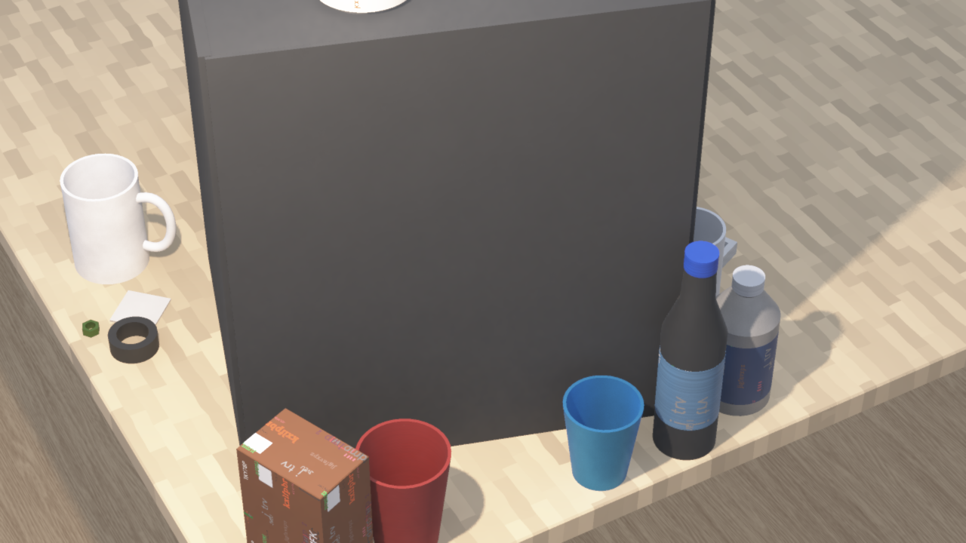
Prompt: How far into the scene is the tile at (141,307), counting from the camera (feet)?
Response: 6.6 ft

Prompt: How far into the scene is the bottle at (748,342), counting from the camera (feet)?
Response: 6.0 ft

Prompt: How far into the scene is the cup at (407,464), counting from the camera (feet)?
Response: 5.8 ft

